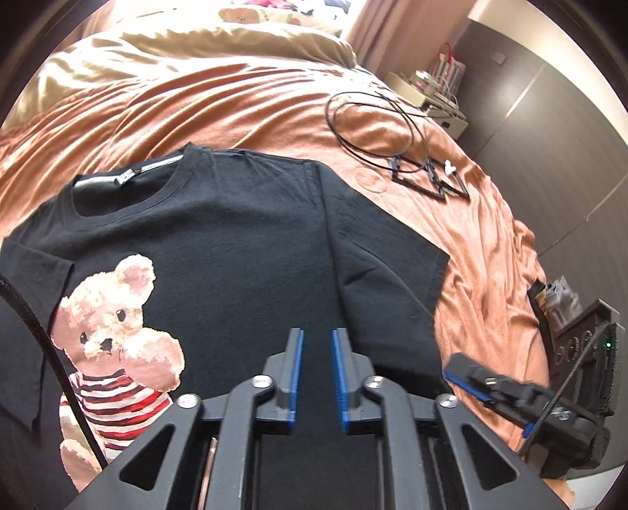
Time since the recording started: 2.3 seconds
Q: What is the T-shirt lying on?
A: A peach-coloured bed cover
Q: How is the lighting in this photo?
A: The scene is well lit, with the brightest area at the top of the view.
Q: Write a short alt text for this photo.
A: Robot grippers reach toward a dark T-shirt with a teddy bear print, spread out on a bed.
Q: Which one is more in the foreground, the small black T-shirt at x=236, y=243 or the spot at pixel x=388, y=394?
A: The spot at pixel x=388, y=394, by the look of it.
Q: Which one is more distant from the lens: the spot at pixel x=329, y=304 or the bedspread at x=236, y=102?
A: The bedspread at x=236, y=102 is further away.
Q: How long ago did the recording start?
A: 2.3 seconds
